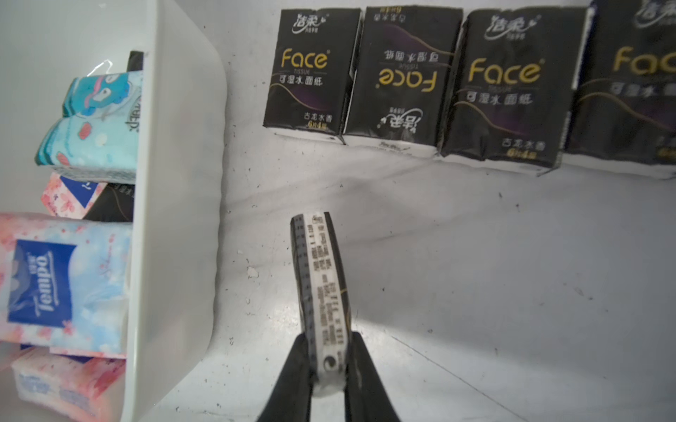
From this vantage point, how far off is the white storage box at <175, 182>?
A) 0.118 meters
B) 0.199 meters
A)
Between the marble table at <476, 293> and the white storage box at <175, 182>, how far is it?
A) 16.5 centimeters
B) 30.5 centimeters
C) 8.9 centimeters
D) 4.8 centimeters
A)
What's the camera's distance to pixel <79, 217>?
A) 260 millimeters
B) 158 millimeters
B)
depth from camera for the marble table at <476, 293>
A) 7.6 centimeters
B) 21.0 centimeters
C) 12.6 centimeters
C)
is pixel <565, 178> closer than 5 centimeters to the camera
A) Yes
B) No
B)
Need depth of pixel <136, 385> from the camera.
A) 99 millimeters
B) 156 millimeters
A)
